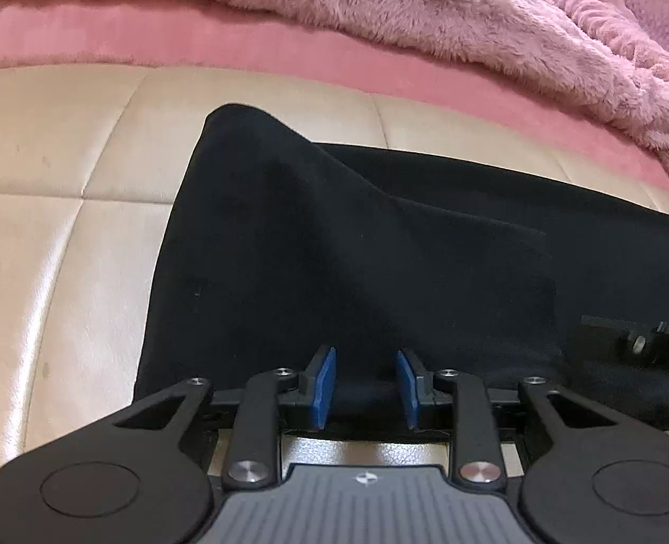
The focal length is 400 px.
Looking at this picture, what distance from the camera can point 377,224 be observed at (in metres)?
0.19

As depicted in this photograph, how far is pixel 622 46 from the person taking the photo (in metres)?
0.61

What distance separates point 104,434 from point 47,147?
0.23 meters

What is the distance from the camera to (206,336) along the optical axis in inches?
5.65

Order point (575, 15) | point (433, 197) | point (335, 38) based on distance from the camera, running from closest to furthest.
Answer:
point (433, 197) → point (335, 38) → point (575, 15)

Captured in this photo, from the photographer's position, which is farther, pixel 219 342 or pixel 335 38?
pixel 335 38

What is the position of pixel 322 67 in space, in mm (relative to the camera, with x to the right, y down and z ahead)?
(-13, -182, 321)

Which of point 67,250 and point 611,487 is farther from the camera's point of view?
point 67,250

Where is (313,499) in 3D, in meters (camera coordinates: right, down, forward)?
(-0.004, 0.036, 0.055)

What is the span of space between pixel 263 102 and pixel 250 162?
0.13 metres

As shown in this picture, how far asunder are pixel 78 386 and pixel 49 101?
228mm

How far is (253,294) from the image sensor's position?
15.5cm

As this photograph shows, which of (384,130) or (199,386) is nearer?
(199,386)

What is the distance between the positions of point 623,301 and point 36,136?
17.42 inches

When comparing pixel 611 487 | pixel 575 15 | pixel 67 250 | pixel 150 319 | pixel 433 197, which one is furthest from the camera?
pixel 575 15

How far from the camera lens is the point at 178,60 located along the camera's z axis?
29.0 centimetres

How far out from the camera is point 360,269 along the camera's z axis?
169 millimetres

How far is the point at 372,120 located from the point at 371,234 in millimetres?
151

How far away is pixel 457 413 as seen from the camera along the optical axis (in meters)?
0.08

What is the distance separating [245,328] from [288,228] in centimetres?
4.6

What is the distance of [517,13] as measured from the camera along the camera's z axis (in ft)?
1.11

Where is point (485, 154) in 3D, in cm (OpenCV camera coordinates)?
(12.8, -10.0, 30.9)

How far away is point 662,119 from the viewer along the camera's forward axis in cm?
42.0
